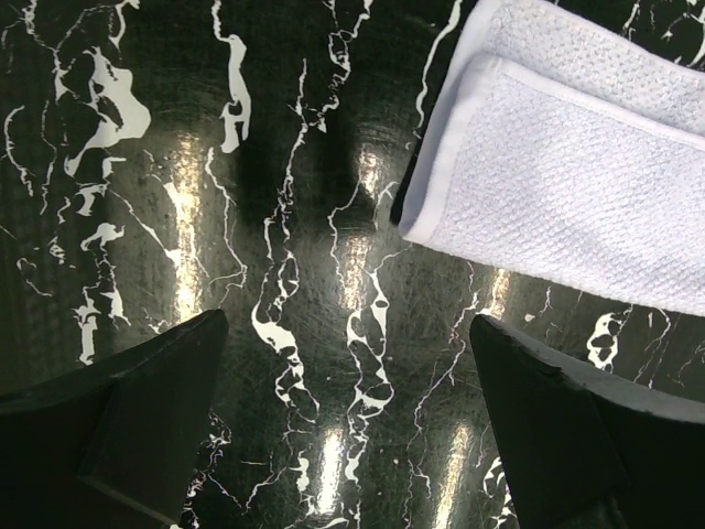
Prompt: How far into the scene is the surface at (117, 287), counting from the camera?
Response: 8.8 in

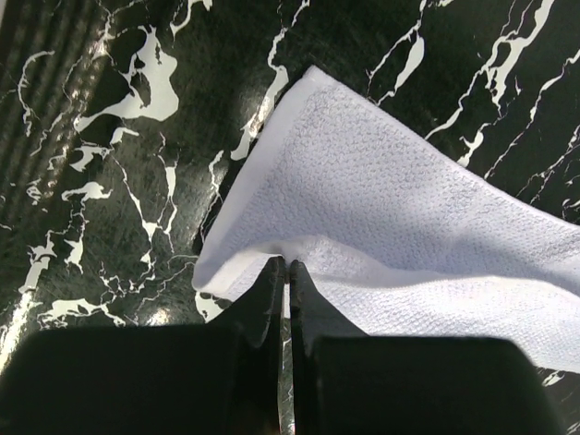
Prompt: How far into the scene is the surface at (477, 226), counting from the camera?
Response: 9.6 in

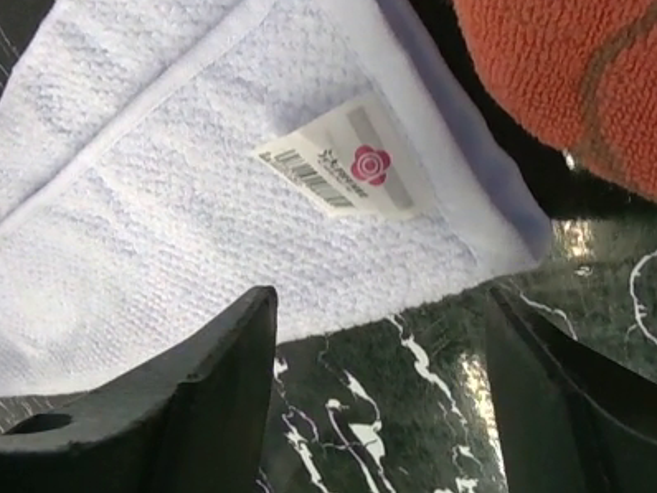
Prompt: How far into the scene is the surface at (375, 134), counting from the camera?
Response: 5.9 in

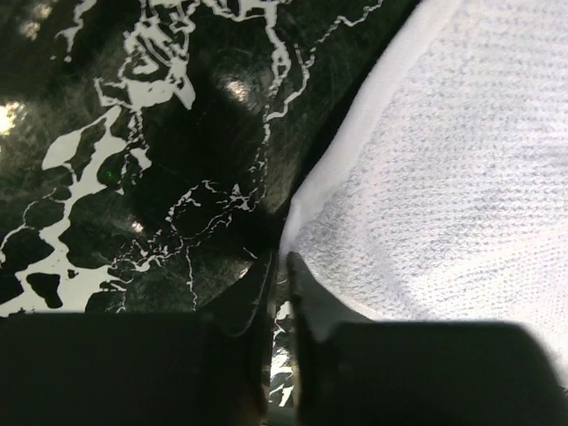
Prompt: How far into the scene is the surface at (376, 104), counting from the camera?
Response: 5.2 in

